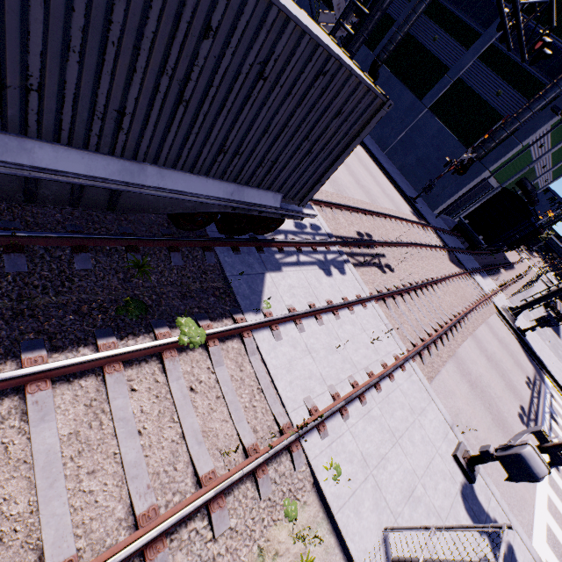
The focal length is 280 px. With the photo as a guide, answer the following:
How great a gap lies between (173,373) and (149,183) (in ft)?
9.30

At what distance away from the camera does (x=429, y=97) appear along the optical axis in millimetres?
25188

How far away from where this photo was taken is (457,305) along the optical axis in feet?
48.2

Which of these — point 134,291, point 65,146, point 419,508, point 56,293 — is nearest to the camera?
point 65,146

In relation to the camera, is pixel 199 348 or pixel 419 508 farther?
pixel 419 508

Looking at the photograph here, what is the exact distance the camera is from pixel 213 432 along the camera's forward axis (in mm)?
4180

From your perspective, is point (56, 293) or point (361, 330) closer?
point (56, 293)

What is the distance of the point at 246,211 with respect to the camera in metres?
5.79

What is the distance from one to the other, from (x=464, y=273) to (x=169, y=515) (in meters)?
21.1

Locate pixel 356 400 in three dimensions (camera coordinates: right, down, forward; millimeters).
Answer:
(1664, 2656, 6227)

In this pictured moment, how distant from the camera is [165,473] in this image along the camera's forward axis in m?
3.58

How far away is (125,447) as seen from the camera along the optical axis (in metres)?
3.44

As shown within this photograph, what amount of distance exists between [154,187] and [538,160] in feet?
118

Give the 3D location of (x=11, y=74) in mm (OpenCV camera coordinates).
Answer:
(-2516, -1933, 2627)

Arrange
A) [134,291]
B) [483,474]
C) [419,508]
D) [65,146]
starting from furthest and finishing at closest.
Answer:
[483,474], [419,508], [134,291], [65,146]

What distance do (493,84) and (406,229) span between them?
630 inches

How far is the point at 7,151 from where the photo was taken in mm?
2990

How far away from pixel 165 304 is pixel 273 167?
3.15 m

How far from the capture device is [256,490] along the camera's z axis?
4.09 metres

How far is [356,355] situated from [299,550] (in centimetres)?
406

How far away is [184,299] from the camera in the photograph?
525 cm

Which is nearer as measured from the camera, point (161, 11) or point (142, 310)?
point (161, 11)

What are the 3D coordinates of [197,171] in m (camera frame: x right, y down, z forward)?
(-1.34, -1.74, 4.48)
